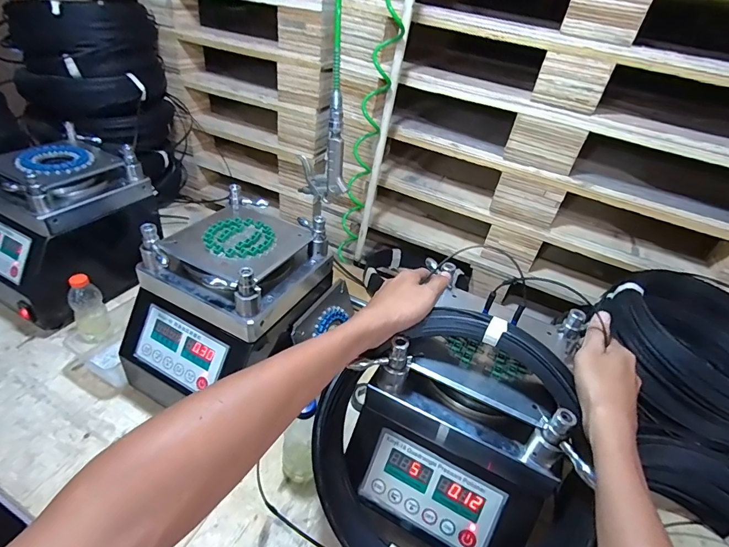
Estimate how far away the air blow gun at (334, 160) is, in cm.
65.0
